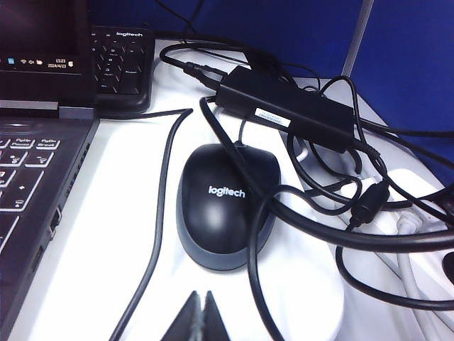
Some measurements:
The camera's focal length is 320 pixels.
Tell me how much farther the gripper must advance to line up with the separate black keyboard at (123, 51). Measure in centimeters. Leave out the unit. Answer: 28.5
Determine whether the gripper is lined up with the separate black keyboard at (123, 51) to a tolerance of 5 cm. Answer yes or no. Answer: no
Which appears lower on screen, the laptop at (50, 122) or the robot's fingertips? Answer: the robot's fingertips
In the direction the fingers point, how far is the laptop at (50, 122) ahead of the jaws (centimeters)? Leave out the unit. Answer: 15.4
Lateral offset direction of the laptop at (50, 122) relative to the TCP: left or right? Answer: left
